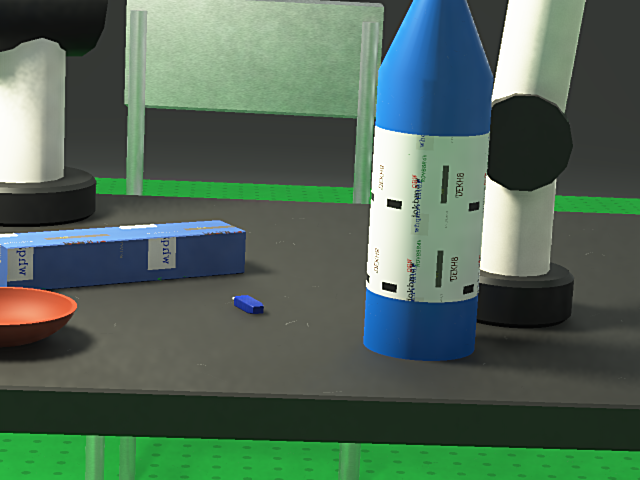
- Verify: pixel (419, 339) has smaller depth from the camera than the box at (120, 255).
- yes
- Pixel (450, 292) is it farther from camera than pixel (131, 280)?
- no
- How far does the plug at (248, 304) lie from the point of view of this shot? Measure in cm. Tell me briefly.
- Maybe 117.2 cm.
- Camera distance of pixel (475, 172)? Measure in cm. Tell me briefly.
- The depth is 106.2 cm.
- Can you tell how far pixel (404, 178) is from the camera? Measure in cm. Tell me briefly.
- I'd say 105.5 cm.
- Compute the depth of pixel (247, 387) in camera coordinates. Measure in cm. Tell me briefly.
- That's 99.8 cm.
- Range to pixel (499, 380)? Measure in cm. Tell me briefly.
- Depth: 103.9 cm.
